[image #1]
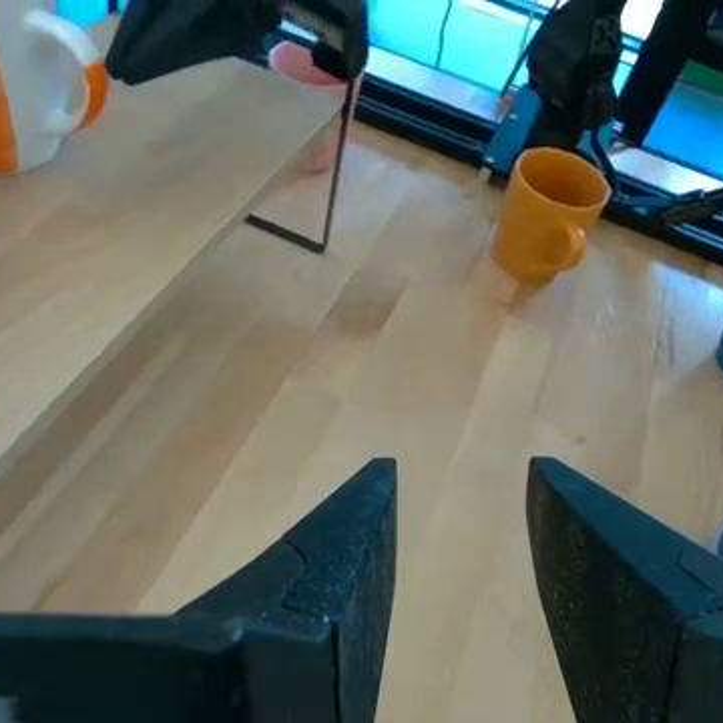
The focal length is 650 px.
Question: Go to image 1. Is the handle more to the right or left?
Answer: left

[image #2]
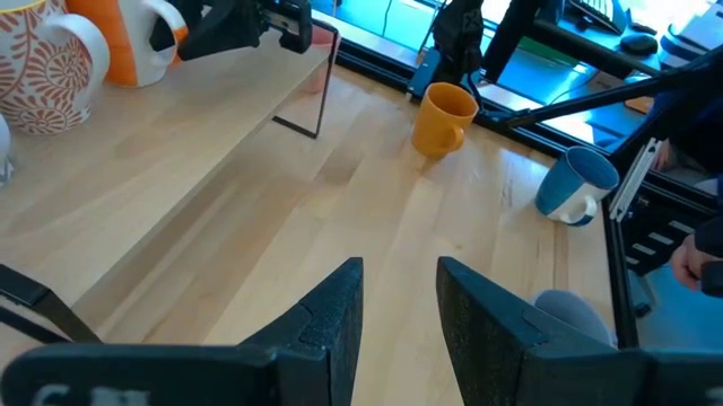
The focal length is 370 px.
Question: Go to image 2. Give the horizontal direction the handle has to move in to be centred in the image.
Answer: right

